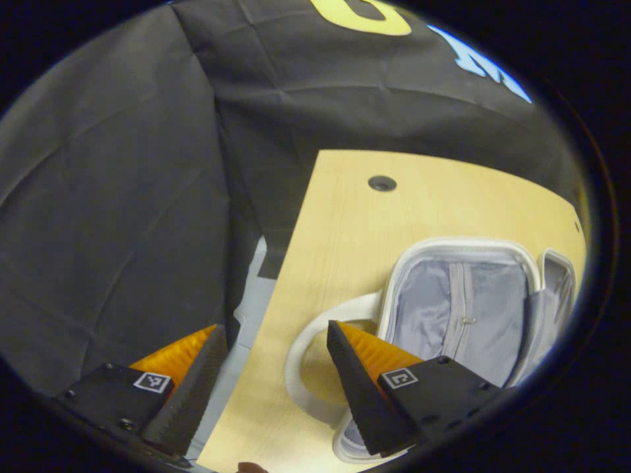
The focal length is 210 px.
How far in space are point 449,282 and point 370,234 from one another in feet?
0.509

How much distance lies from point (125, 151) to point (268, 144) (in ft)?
1.775

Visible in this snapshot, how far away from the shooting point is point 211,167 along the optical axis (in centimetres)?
63.4

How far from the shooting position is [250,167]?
2.728 ft

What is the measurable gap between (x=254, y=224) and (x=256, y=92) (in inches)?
27.67

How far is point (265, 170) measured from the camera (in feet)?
2.725

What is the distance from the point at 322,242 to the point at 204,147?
0.587 metres

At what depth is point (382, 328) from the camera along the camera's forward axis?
0.602ft

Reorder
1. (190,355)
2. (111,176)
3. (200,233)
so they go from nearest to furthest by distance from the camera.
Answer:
(190,355)
(111,176)
(200,233)

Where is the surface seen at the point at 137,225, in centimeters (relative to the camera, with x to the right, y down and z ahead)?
(-43.2, -3.5, 37.5)

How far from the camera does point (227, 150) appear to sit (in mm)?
751

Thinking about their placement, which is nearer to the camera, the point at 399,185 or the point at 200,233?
the point at 399,185

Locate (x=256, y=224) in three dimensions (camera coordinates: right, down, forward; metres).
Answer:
(-0.305, -0.073, 1.054)

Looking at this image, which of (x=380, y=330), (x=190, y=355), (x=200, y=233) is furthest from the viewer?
(x=200, y=233)

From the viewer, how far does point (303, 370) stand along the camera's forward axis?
186 millimetres

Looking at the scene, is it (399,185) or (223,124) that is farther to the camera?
(223,124)

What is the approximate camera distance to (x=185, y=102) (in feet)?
1.461

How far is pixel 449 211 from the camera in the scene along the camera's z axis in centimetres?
36.3

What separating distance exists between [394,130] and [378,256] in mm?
563

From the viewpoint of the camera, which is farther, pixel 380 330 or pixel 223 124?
pixel 223 124

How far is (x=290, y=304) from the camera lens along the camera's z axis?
25.6 cm

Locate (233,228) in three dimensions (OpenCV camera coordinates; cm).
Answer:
(-33.7, -3.9, 80.6)

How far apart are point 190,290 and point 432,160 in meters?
0.871
